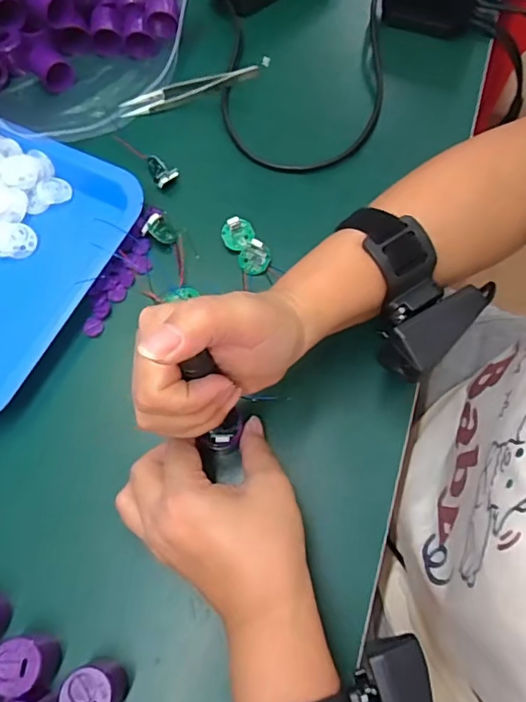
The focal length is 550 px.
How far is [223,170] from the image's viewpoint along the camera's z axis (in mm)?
452

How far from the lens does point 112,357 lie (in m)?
0.416

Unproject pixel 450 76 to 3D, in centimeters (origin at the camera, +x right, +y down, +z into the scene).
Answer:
(17.3, -25.3, 49.6)

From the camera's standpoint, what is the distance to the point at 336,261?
30.6 cm

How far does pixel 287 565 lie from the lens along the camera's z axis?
0.296m

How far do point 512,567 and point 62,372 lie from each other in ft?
1.041

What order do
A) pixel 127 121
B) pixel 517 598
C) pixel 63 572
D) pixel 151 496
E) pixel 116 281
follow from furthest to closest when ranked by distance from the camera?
1. pixel 127 121
2. pixel 116 281
3. pixel 63 572
4. pixel 151 496
5. pixel 517 598

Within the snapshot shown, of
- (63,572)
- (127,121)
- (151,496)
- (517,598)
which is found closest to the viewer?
(517,598)

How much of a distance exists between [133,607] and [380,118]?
1.400 feet

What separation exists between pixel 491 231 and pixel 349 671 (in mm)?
252

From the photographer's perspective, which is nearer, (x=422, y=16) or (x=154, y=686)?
(x=154, y=686)

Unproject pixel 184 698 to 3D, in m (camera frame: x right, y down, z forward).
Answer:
(-0.046, 0.202, 0.329)

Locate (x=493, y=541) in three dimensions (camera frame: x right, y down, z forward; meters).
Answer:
(0.115, 0.095, 0.278)

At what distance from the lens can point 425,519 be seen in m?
0.401

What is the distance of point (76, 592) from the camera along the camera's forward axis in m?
0.369

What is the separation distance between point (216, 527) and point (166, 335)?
0.121 metres

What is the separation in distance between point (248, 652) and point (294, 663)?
2.6cm

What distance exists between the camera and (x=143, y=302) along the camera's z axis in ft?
1.368

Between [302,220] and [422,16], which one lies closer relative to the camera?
[302,220]

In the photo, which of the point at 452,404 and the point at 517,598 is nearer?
the point at 517,598

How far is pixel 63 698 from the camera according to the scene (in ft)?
0.986

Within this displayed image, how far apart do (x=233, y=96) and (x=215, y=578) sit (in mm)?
394

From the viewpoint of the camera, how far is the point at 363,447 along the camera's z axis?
1.190 feet
